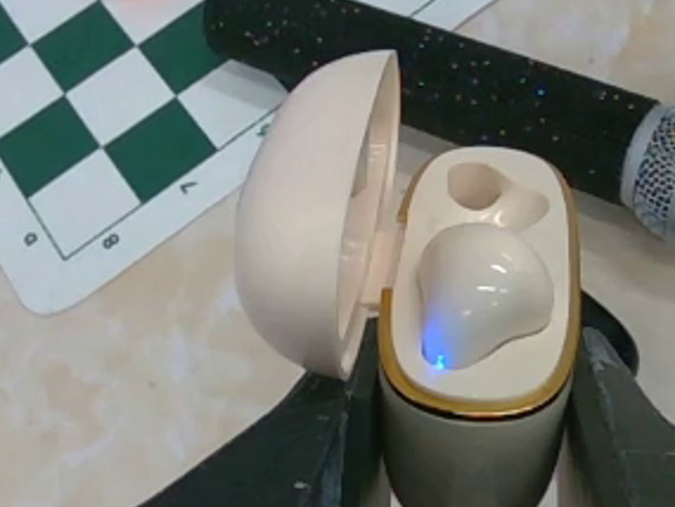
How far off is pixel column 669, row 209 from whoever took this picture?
320 mm
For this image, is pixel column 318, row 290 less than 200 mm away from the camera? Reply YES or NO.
YES
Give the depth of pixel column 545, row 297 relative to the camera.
112 mm
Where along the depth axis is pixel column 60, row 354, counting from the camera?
403 mm
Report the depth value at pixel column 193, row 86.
442 mm
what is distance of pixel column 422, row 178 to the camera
126 mm
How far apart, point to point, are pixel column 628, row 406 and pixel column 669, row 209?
227 mm
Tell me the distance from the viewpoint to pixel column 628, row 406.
109 mm
